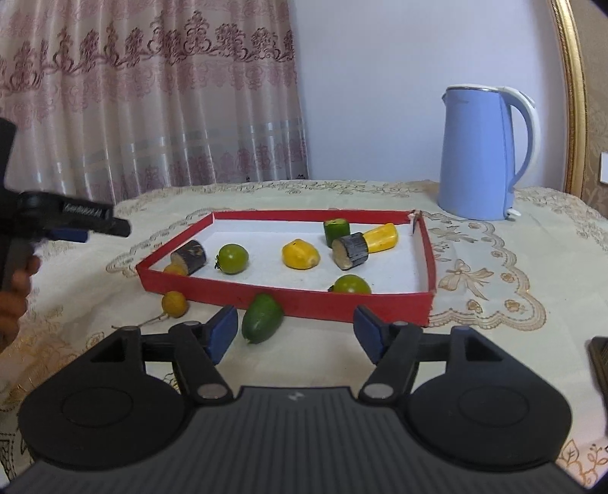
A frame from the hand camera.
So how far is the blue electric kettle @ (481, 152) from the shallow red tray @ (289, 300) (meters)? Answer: About 0.393 m.
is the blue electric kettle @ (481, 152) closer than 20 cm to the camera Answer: no
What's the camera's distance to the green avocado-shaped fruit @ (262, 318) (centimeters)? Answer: The depth is 21.9 cm.
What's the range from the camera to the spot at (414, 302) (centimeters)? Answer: Around 20.6 cm.
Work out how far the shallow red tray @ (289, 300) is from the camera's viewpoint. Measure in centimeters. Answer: Estimated at 23.7 cm.
